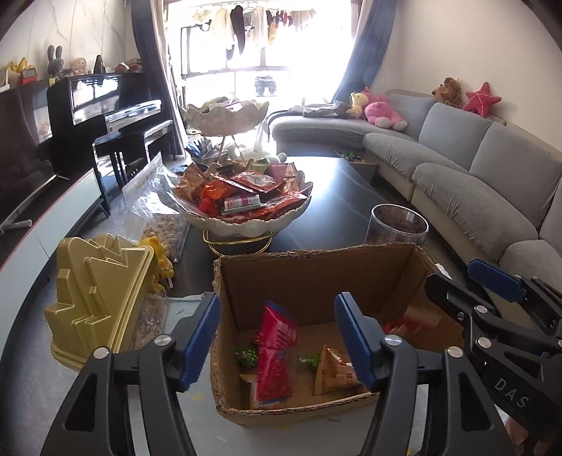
The camera is separated from the spot at pixel (432, 137) by 1492 millimetres.
The distance from the camera to the spot at pixel (383, 141) is 1429 millimetres.
The spot at pixel (126, 378) has a depth from the camera of 54 millimetres.
The spot at pixel (138, 354) lies at roughly 61 millimetres from the camera.
distance from the spot at pixel (138, 354) to the spot at pixel (126, 378) is roughly 11 millimetres
